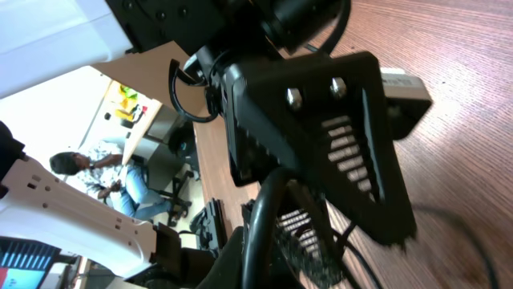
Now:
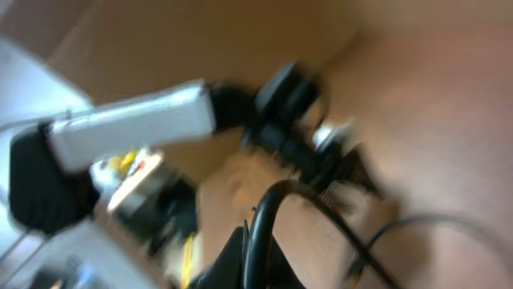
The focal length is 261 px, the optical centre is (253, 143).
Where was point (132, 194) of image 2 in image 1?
[144, 140]
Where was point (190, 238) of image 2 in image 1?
hidden
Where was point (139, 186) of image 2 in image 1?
[149, 132]
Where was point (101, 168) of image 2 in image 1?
[106, 119]
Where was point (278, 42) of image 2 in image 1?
out of view
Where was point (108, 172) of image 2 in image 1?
[114, 122]
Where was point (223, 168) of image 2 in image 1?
hidden
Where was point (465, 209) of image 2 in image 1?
out of view
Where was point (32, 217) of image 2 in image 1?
moved
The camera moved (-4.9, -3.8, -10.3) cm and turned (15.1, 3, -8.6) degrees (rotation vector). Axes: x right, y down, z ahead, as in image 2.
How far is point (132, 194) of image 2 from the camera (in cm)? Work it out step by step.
Same point in image 1: (144, 140)
Lens distortion: small
Without the rotation = (144, 140) rotated by (-15.1, -3, 8.6) degrees = (121, 192)
Disparity in x = 121 - 132 = -11 px
Pixels from centre = 121 - 253 = -132 px
Depth = (focal length * move right - pixels from centre * move ahead) / disparity = (261 * (-4.9) - (-132) * (-10.3)) / (-11) = (-1278.9 - 1359.6) / (-11) = -2638.5 / (-11) = 239.9 cm
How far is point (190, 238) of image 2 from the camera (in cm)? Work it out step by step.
Same point in image 1: hidden, so can't triangulate
Estimated depth ~ 204.8 cm
